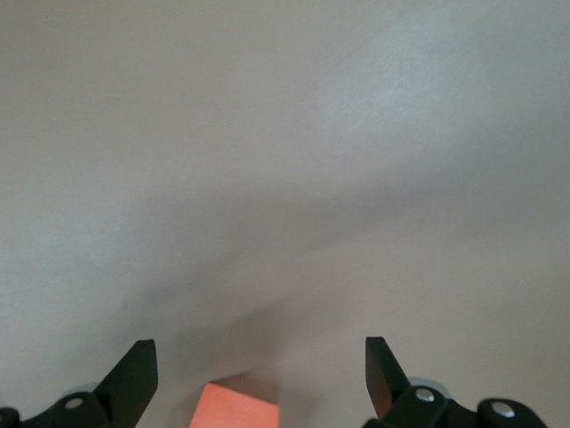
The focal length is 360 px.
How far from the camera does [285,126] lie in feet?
0.834

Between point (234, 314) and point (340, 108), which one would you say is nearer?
point (340, 108)

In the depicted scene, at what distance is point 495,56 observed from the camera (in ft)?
0.800

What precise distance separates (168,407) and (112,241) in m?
0.143

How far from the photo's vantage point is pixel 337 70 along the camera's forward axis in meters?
0.248

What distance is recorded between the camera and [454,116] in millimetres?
250

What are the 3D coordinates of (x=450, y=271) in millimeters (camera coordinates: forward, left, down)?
(266, -125, 43)

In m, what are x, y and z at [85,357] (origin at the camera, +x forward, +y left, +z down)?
(0.283, 0.160, 0.116)

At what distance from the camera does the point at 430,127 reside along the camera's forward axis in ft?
0.826

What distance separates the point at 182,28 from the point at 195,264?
0.558 feet

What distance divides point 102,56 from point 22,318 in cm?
21.2

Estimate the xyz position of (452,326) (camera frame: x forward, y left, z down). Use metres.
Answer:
(0.273, -0.129, 0.087)

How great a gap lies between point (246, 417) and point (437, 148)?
0.243m

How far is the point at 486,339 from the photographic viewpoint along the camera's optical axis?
274 millimetres

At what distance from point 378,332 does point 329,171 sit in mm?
130

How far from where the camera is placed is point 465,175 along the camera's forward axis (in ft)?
0.840

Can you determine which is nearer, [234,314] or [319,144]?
[319,144]

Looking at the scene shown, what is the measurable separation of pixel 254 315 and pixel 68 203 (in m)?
0.165

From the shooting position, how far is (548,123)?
24.9 cm

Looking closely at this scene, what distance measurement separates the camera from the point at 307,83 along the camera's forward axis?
249 millimetres
